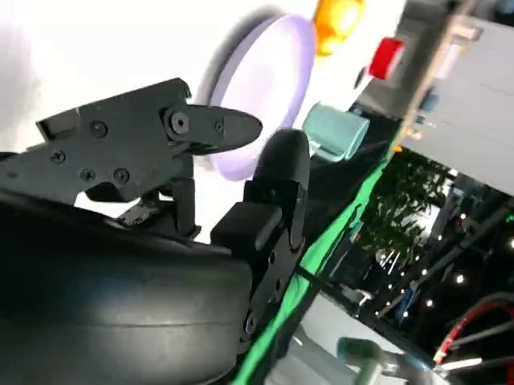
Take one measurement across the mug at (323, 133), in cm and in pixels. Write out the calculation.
True span ≈ 10.9 cm
Edges: (301, 126), (359, 146)
Span in the image = √((359 − 301)² + (146 − 126)²) = 61 px
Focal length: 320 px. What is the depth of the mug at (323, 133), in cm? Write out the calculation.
Depth = focal length × true span / span in the image = 320 × 10.9 / 61 = 57.2 cm
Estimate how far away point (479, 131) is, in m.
1.983
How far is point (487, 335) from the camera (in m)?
3.850
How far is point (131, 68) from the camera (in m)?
0.211
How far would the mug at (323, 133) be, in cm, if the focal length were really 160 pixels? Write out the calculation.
Depth = focal length × true span / span in the image = 160 × 10.9 / 61 = 28.6 cm
